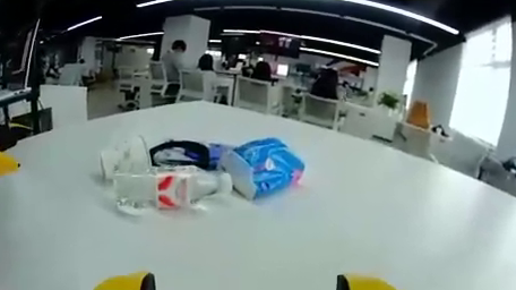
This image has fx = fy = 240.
<question>Imagine someone sliding the bottle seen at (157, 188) over to the blue tissue pack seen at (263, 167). Right or left, in the image? Return JSON.</question>
<answer>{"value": "right"}</answer>
<question>Is the measured width of the bottle above 1 in? Return JSON.</question>
<answer>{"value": true}</answer>
